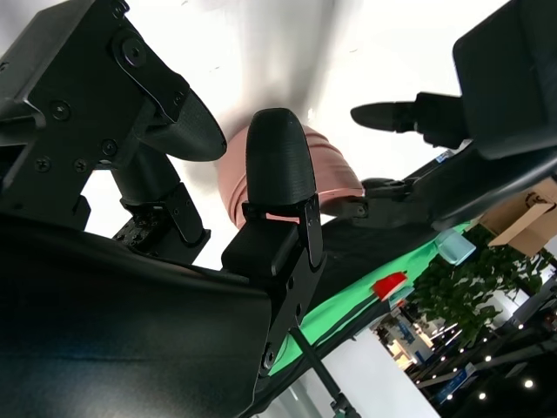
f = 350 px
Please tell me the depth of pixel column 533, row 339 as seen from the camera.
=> Roughly 428.0cm.
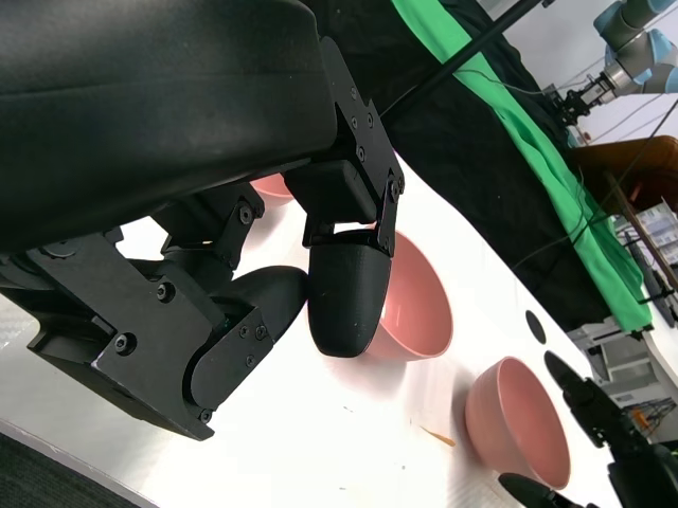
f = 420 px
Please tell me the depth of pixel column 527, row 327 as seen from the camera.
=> Roughly 63.1cm.
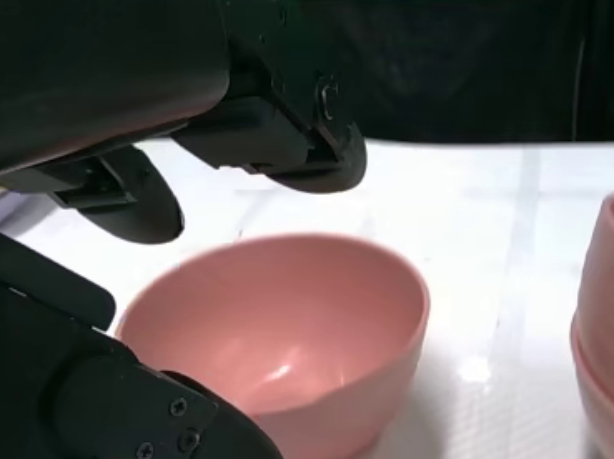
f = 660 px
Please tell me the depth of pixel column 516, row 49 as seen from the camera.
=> Roughly 69.8cm.
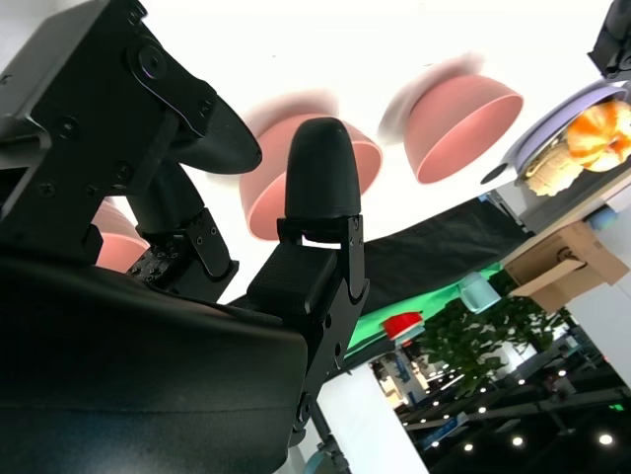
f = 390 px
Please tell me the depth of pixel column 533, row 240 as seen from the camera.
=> Roughly 176.3cm.
